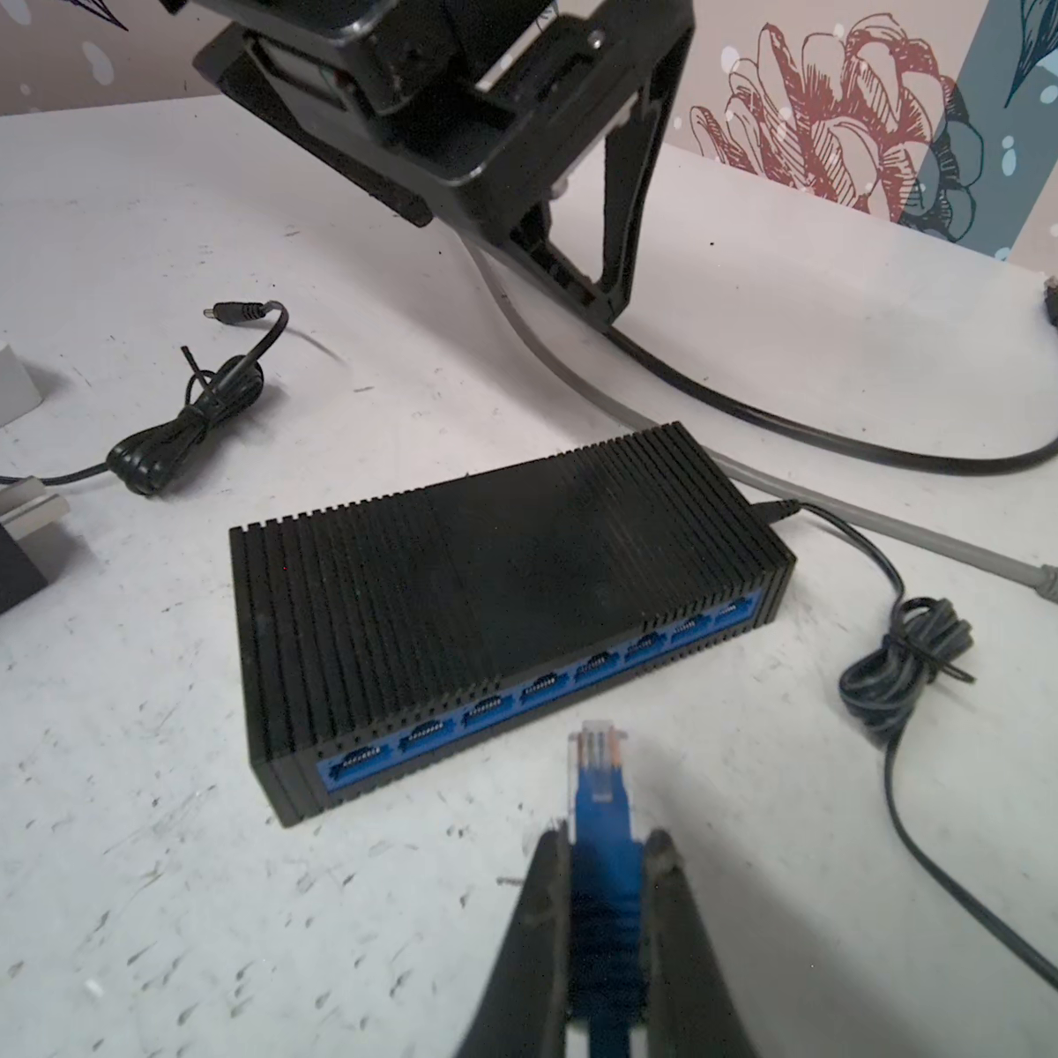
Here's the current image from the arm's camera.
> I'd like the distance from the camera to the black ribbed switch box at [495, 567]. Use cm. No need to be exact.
approx. 16 centimeters
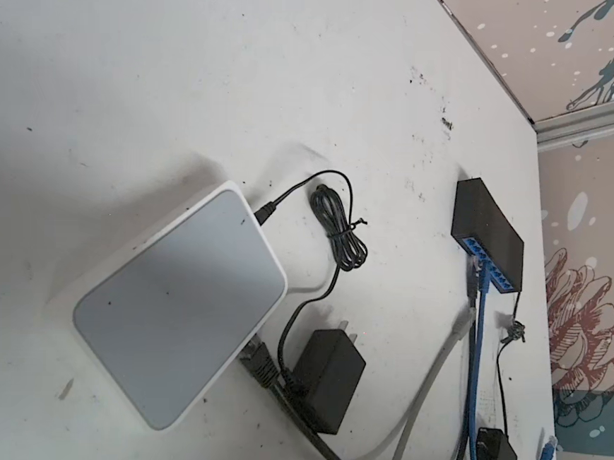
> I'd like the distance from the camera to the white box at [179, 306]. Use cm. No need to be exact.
approx. 22 centimeters
